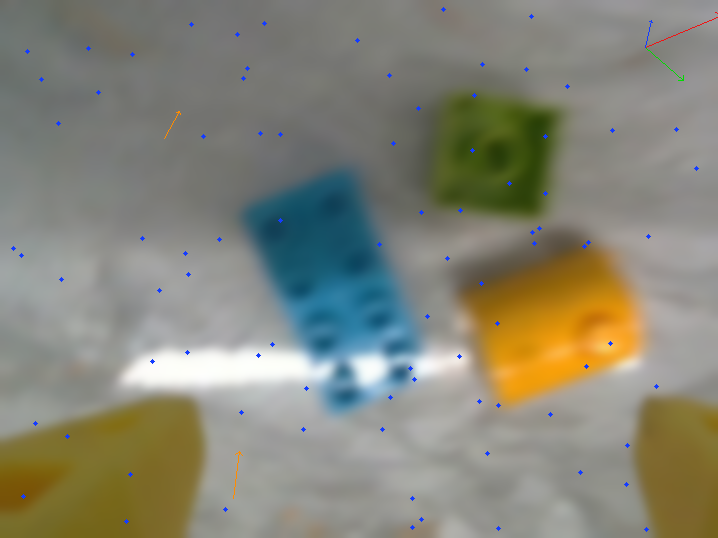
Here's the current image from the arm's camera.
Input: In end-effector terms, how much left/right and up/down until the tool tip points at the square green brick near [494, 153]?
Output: 0.02 meters right; 0.01 meters up
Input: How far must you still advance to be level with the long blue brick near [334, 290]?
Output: about 0.07 meters
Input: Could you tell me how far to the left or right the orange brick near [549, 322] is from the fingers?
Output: 0.04 meters right
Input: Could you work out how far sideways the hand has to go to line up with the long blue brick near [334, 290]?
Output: 0.02 meters left
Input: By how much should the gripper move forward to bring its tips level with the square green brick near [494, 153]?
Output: about 0.08 meters
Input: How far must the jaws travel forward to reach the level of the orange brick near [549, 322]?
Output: about 0.06 meters
